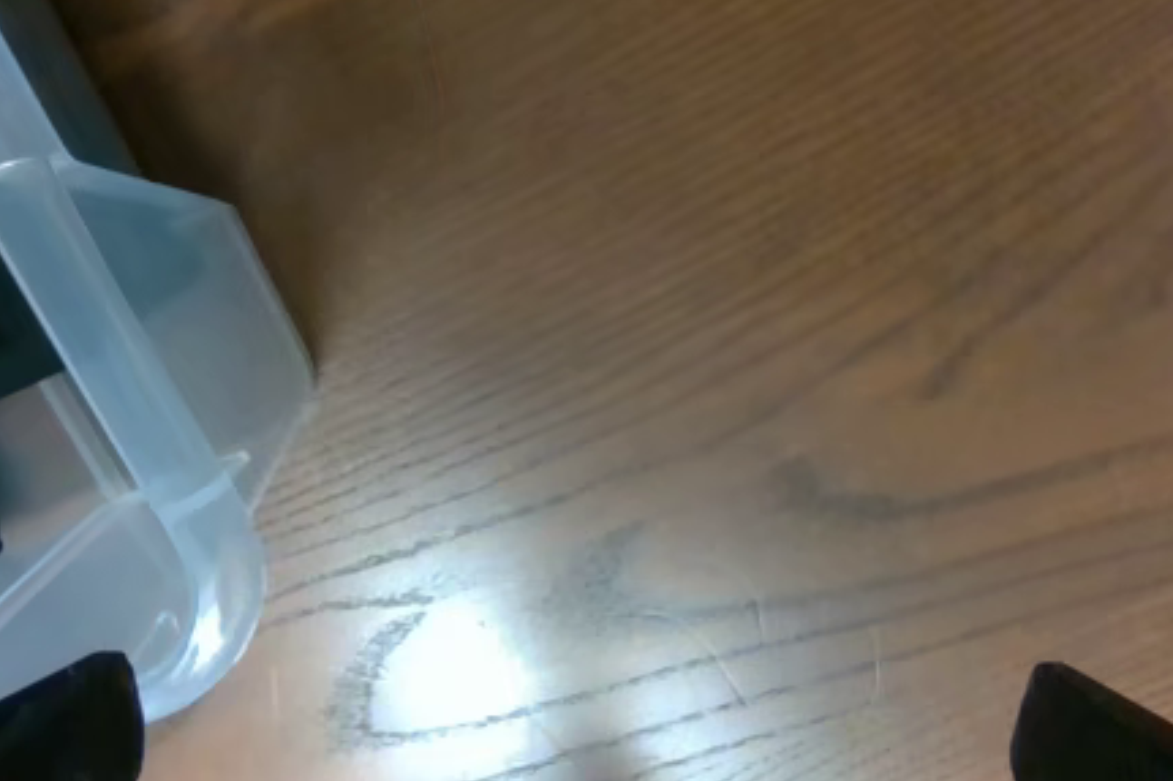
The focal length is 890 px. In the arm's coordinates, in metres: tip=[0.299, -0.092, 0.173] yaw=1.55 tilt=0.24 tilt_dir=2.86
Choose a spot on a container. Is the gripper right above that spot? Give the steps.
Container: at (104, 556)
Where the gripper would land: (543, 400)
Gap right in the picture: about -0.140 m
Gap up in the picture: about -0.051 m
Picture right, in the arm's axes = (cos(yaw), sin(yaw)) = (cos(1.55), sin(1.55)) = (0.021, 1.000)
Picture up, in the arm's axes = (-sin(yaw), cos(yaw)) = (-1.000, 0.021)
Move = gap right * picture right + gap up * picture up = -0.140 * (0.021, 1.000) + (-0.051) * (-1.000, 0.021) = (0.048, -0.141) m
New position = tip + move = (0.299, -0.092) + (0.048, -0.141) = (0.347, -0.233) m
Distance to move = sqrt(0.048^2 + (-0.141)^2) = 0.149 m
Lined up (within 0.02 m)? 0.149 >= 0.02, so no
